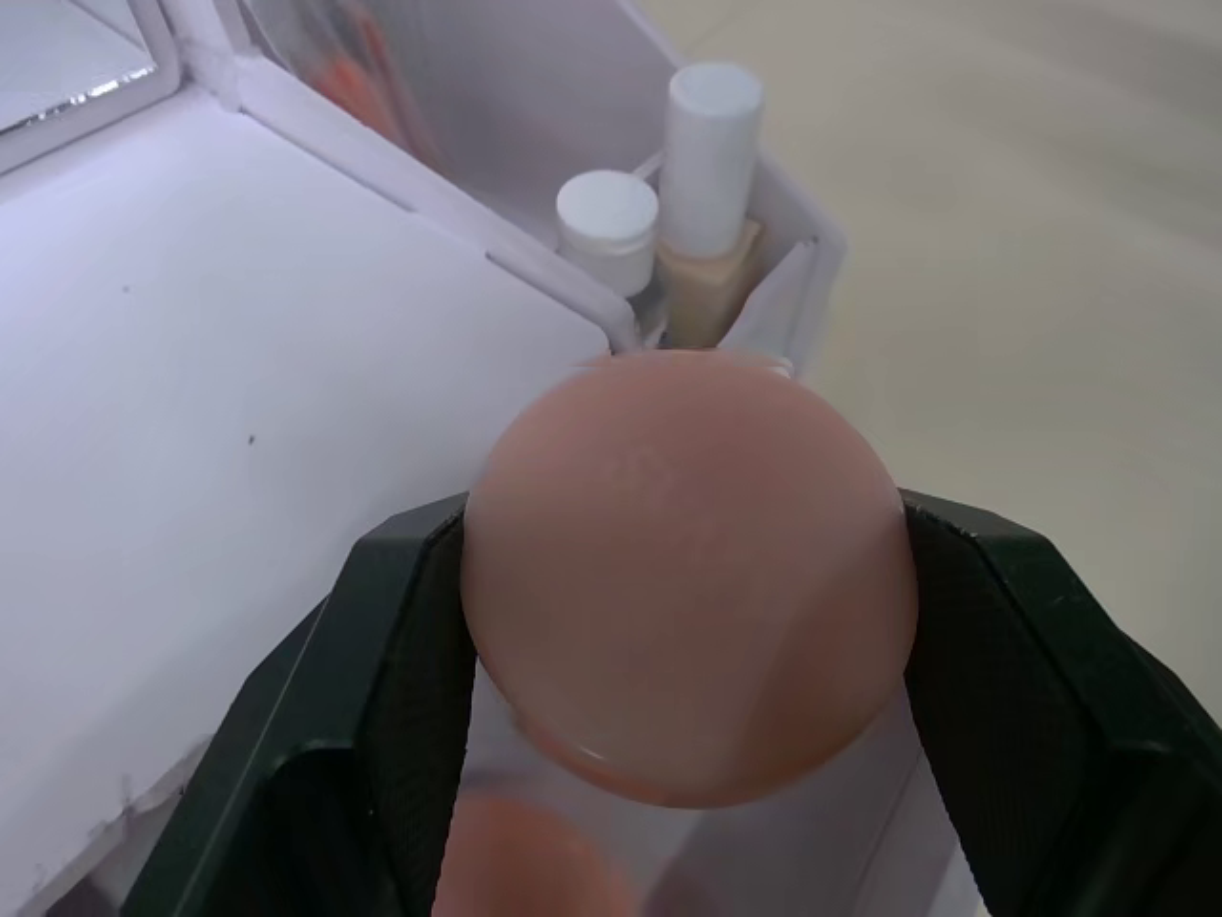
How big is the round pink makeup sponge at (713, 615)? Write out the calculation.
Actual span: about 5.1 cm
Endpoints: (573, 378), (805, 771)
Span in pixels = sqrt((805 - 573)^2 + (771 - 378)^2) = 456 px
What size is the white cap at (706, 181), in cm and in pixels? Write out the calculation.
Actual span: about 4.9 cm
Endpoints: (698, 256), (720, 63)
Span in pixels = sqrt((720 - 698)^2 + (256 - 63)^2) = 194 px
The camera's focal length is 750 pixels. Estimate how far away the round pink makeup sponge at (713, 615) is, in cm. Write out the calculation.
Depth = focal length * actual span / span in pixels = 750 * 5.1 / 456 = 8.4 cm
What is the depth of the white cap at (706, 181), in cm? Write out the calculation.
Depth = focal length * actual span / span in pixels = 750 * 4.9 / 194 = 18.9 cm
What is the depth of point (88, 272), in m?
0.145
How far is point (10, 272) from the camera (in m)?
0.144
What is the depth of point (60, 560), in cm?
10.9
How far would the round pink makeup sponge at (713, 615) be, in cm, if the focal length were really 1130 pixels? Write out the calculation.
Depth = focal length * actual span / span in pixels = 1130 * 5.1 / 456 = 12.6 cm
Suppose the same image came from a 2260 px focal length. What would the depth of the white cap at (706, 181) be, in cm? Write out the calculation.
Depth = focal length * actual span / span in pixels = 2260 * 4.9 / 194 = 57.1 cm
